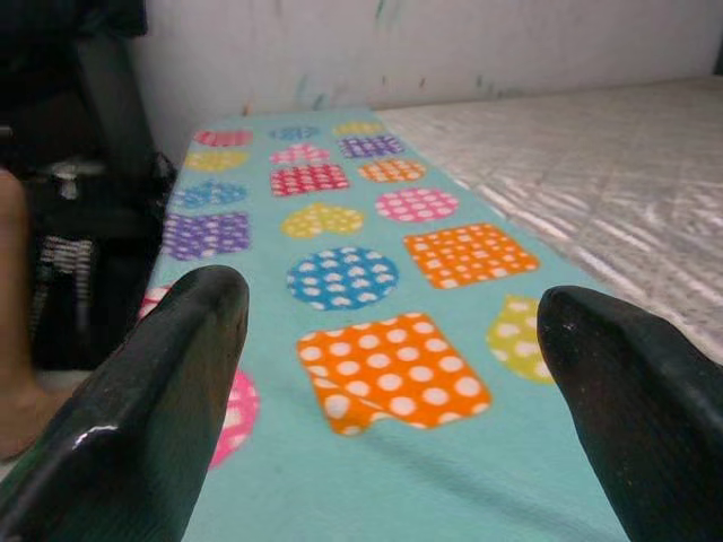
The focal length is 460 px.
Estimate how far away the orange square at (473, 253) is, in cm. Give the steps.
Real span ≈ 13.7 cm
Endpoints: (416, 264), (519, 245)
Span in the image = √((519 − 416)² + (264 − 245)²) = 105 px
Distance from the camera = focal length × real span / span in the image = 460 × 13.7 / 105 = 60.0 cm
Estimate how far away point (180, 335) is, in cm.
6.9
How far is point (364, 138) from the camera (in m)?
1.07
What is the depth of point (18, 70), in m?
0.85
